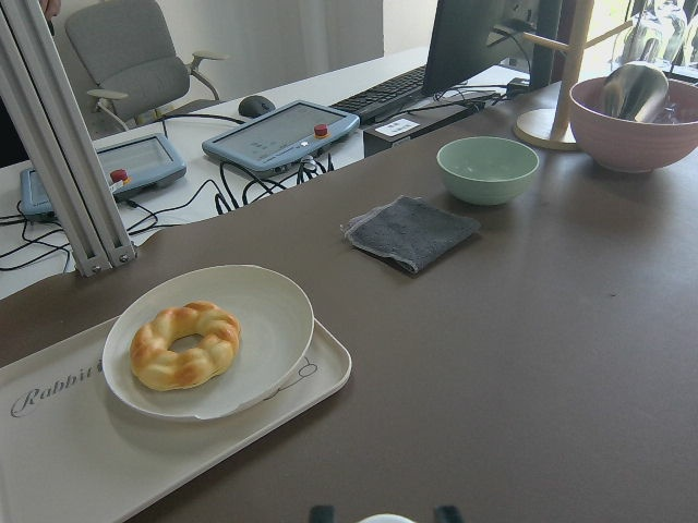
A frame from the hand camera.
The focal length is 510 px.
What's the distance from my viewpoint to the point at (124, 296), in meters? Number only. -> 0.579
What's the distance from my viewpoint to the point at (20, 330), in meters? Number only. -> 0.545
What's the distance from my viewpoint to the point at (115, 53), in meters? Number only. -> 2.067
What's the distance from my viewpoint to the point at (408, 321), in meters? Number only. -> 0.533
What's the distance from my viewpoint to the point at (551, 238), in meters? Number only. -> 0.643
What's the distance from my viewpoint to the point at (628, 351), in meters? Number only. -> 0.488
